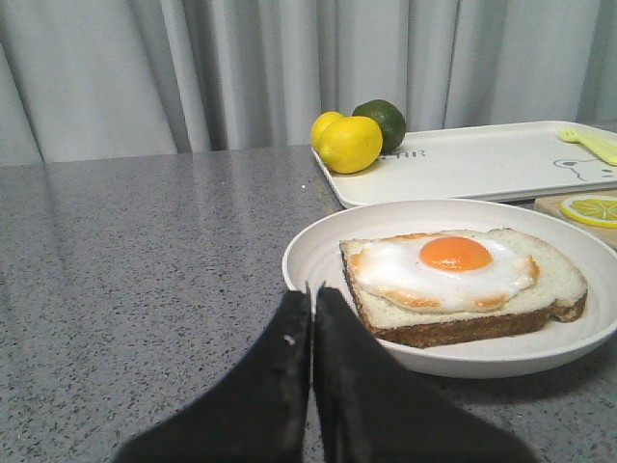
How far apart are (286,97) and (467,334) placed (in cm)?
52.6

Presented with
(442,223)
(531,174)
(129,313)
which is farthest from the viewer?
(531,174)

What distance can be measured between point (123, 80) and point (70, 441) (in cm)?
54.5

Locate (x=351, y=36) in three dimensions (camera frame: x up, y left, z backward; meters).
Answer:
(0.251, -0.061, -0.686)

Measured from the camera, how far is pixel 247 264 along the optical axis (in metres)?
0.352

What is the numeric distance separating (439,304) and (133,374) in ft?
0.533

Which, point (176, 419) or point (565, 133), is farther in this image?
point (565, 133)

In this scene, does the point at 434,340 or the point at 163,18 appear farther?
the point at 163,18

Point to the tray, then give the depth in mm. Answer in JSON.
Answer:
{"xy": [463, 164], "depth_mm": 556}

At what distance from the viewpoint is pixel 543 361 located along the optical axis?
0.200 m

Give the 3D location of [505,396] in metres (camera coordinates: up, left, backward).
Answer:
(-0.085, -0.089, -0.216)

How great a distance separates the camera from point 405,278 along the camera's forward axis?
0.268 m

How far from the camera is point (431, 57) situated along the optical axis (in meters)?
0.693

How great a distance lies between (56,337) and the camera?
28.1 centimetres

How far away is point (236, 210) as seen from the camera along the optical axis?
18.20 inches

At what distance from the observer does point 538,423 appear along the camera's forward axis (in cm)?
20.1

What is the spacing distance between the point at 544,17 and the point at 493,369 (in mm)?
680

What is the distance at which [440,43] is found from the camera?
68.3 cm
